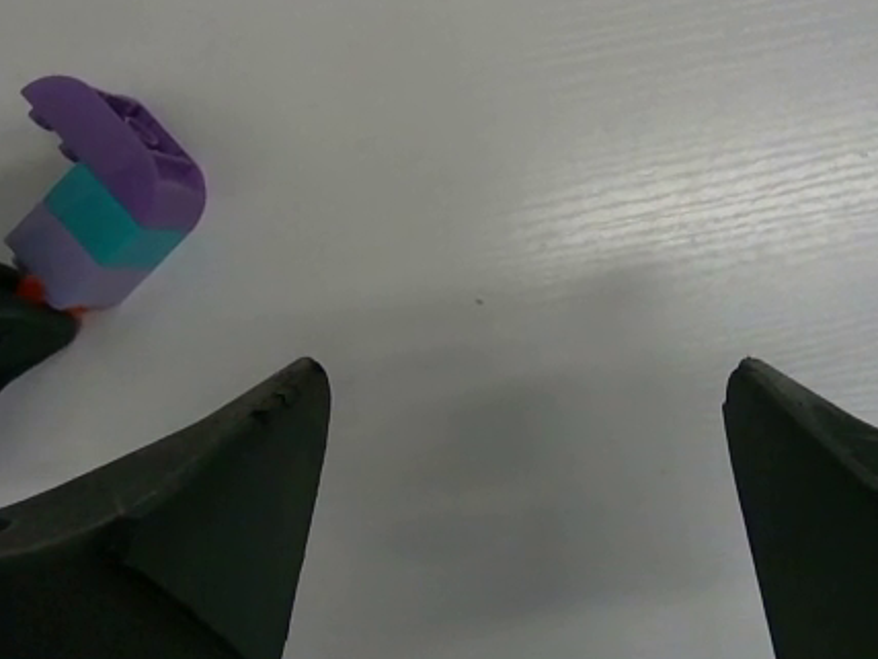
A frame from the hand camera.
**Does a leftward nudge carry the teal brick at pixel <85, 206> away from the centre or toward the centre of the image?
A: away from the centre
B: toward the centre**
A: away from the centre

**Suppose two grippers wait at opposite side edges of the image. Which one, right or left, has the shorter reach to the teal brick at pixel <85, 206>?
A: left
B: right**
A: left

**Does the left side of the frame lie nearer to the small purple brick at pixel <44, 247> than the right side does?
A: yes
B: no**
A: yes

